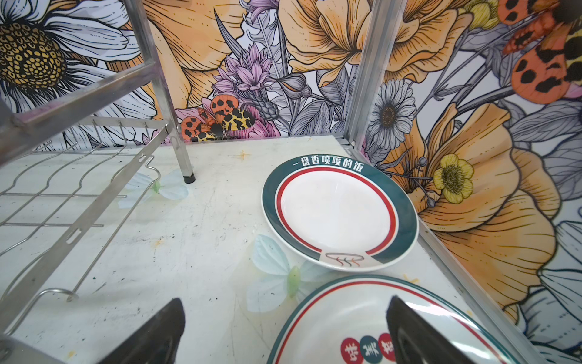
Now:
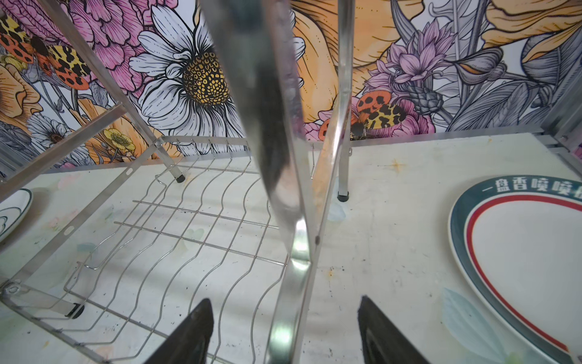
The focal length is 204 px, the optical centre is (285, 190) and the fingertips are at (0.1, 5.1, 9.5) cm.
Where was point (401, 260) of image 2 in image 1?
[229, 220]
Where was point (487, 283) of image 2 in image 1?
[284, 222]
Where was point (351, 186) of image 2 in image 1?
[199, 171]
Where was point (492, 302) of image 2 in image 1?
[281, 234]
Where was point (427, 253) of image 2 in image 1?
[251, 212]
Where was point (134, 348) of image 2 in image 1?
out of view
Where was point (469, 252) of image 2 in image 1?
[277, 204]
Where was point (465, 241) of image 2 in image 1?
[275, 198]
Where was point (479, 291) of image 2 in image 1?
[274, 228]
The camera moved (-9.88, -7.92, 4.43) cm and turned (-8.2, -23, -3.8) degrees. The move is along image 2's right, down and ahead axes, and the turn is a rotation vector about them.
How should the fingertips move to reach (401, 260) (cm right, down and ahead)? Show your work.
In image 1: (229, 220)
Lens distortion: small
With the camera's turn undone = (229, 220) rotated by (8.2, 23, 3.8) degrees = (312, 189)
Parallax in x = 312 - 401 = -89 px
Pixels from centre = 312 - 285 = 27 px
Depth = (focal length × move right - pixels from centre × move ahead) / parallax = (204 × (-9.88) - 27 × 4.43) / (-89) = (-2015.52 - 119.61) / (-89) = -2135.13 / (-89) = 24.0 cm
Right of the camera ≈ 13.6 cm
Down from the camera ≈ 7.7 cm
Offset = (right, down, depth) - fingertips = (13.6, 7.7, 24.0) - (0.1, 5.1, 9.5) = (13.5, 2.6, 14.5) cm
Would the fingertips close on that exact spot? no
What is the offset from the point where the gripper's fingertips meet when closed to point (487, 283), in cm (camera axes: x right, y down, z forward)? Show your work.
In image 1: (284, 222)
Lens distortion: small
With the camera's turn undone = (284, 222) rotated by (8.2, 23, 3.8) degrees = (369, 196)
Parallax in x = 369 - 487 = -118 px
Pixels from centre = 369 - 285 = 84 px
Depth = (focal length × move right - pixels from centre × move ahead) / parallax = (204 × (-9.88) - 84 × 4.43) / (-118) = (-2015.52 - 372.12) / (-118) = -2387.64 / (-118) = 20.2 cm
Right of the camera ≈ 20.1 cm
Down from the camera ≈ 8.6 cm
Offset = (right, down, depth) - fingertips = (20.1, 8.6, 20.2) - (0.1, 5.1, 9.5) = (20.0, 3.5, 10.7) cm
Would the fingertips close on that exact spot? no
